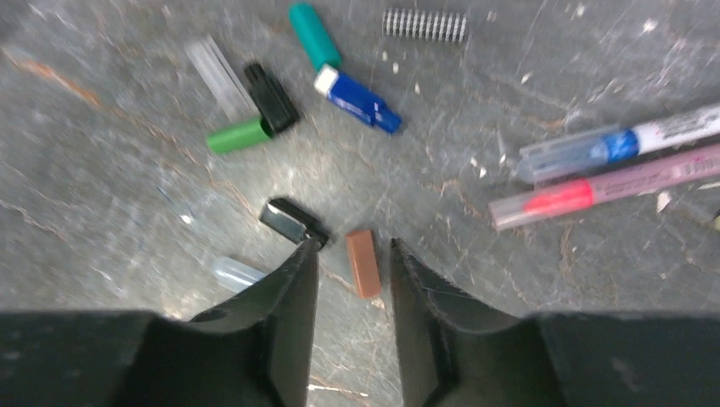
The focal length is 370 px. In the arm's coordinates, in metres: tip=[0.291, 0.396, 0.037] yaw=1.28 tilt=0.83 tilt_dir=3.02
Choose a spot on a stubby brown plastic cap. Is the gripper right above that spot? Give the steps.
Stubby brown plastic cap: at (361, 249)
Going straight down, the gripper lands at: (363, 237)
Error right in the image ≈ 0.000 m
Error up in the image ≈ -0.005 m
Image right, in the arm's axes = (cos(yaw), sin(yaw)) = (cos(1.28), sin(1.28)) = (0.287, 0.958)
Image up, in the arm's axes = (-sin(yaw), cos(yaw)) = (-0.958, 0.287)
Move = error right × image right + error up × image up = 0.000 × (0.287, 0.958) + (-0.005) × (-0.958, 0.287) = (0.005, -0.001) m
New position = tip + move = (0.291, 0.396) + (0.005, -0.001) = (0.296, 0.395) m
Distance to move = √(0.005² + (-0.001)²) = 0.005 m
Lined up (within 0.02 m)? 0.005 < 0.02, so yes
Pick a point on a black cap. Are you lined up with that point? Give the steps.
Black cap: at (266, 91)
Going straight down, the gripper lands at: (363, 237)
Error right in the image ≈ -0.043 m
Error up in the image ≈ 0.067 m
Image right, in the arm's axes = (cos(yaw), sin(yaw)) = (cos(1.28), sin(1.28)) = (0.287, 0.958)
Image up, in the arm's axes = (-sin(yaw), cos(yaw)) = (-0.958, 0.287)
Move = error right × image right + error up × image up = -0.043 × (0.287, 0.958) + 0.067 × (-0.958, 0.287) = (-0.077, -0.022) m
New position = tip + move = (0.291, 0.396) + (-0.077, -0.022) = (0.214, 0.374) m
Distance to move = √((-0.077)² + (-0.022)²) = 0.080 m
Lined up (within 0.02 m)? 0.080 ≥ 0.02, so no
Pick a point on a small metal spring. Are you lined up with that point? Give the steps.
Small metal spring: at (433, 25)
Going straight down, the gripper lands at: (363, 237)
Error right in the image ≈ 0.031 m
Error up in the image ≈ 0.093 m
Image right, in the arm's axes = (cos(yaw), sin(yaw)) = (cos(1.28), sin(1.28)) = (0.287, 0.958)
Image up, in the arm's axes = (-sin(yaw), cos(yaw)) = (-0.958, 0.287)
Move = error right × image right + error up × image up = 0.031 × (0.287, 0.958) + 0.093 × (-0.958, 0.287) = (-0.080, 0.056) m
New position = tip + move = (0.291, 0.396) + (-0.080, 0.056) = (0.211, 0.452) m
Distance to move = √((-0.080)² + 0.056²) = 0.098 m
Lined up (within 0.02 m)? 0.098 ≥ 0.02, so no
